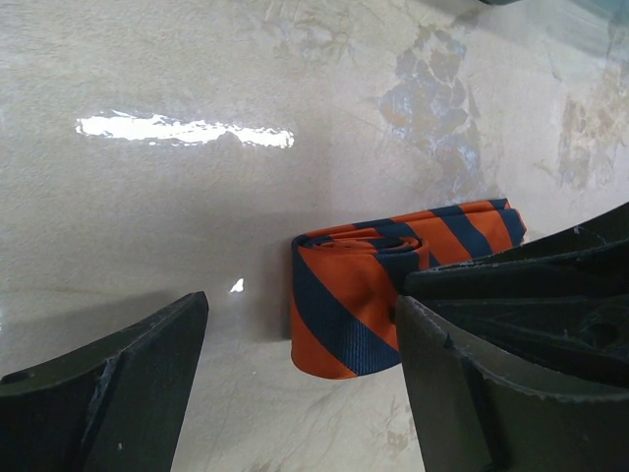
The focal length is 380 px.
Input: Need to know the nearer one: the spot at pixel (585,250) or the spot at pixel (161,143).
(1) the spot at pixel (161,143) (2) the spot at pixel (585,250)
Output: (2)
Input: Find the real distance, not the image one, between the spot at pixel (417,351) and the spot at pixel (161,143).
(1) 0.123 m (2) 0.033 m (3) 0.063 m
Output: (1)
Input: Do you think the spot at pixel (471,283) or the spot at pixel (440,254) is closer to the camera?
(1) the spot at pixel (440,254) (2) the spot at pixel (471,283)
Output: (2)
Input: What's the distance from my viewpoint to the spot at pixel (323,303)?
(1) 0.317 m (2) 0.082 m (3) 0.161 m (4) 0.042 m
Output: (3)
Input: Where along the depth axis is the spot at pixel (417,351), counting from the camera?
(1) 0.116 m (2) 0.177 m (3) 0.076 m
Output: (1)
